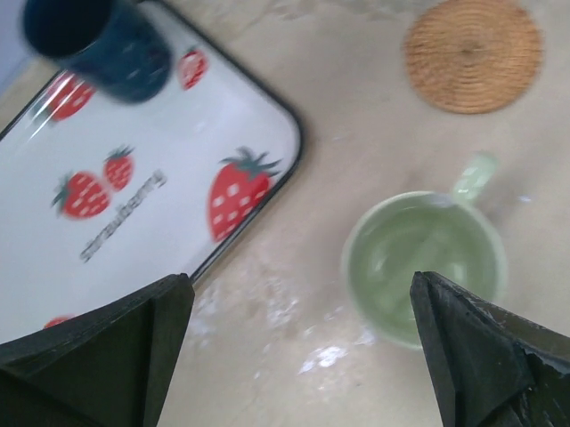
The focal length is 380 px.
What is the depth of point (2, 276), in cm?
36.9
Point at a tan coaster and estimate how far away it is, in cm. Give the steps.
Location: (473, 48)
Endpoints: (405, 56), (541, 56)
Apparent span = 541 - 405 = 136 px
True span ~ 10.6 cm
Distance from the camera = focal length * true span / apparent span = 380 * 10.6 / 136 = 29.6 cm
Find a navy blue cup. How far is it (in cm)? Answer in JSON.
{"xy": [126, 44], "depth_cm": 31.1}
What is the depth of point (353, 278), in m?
0.224
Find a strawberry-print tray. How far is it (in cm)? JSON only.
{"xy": [113, 190], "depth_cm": 36.1}
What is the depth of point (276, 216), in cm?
32.6
